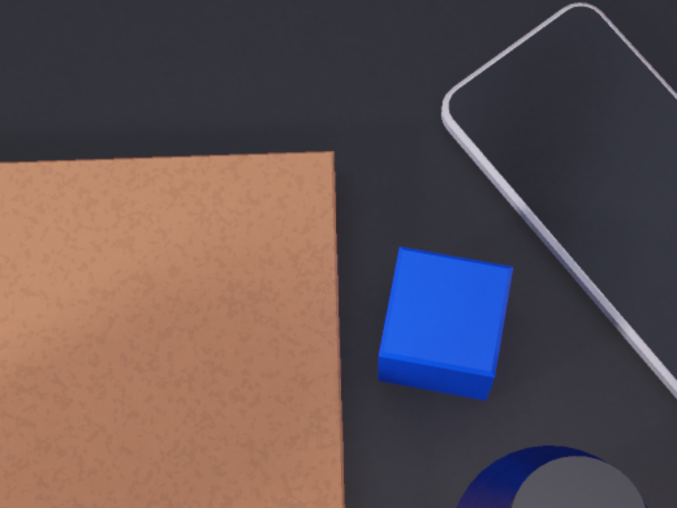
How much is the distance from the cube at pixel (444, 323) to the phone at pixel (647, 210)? about 3.5 inches
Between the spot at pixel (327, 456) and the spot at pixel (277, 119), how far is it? about 4.9 inches
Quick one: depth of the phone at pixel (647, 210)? about 19.0 inches
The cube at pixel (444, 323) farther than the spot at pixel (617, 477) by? about 5.1 inches
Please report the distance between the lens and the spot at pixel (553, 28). about 19.9 inches
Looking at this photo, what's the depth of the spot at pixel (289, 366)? about 18.0 inches
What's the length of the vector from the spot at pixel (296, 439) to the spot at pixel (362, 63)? about 5.6 inches
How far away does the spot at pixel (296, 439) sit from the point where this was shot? about 17.7 inches
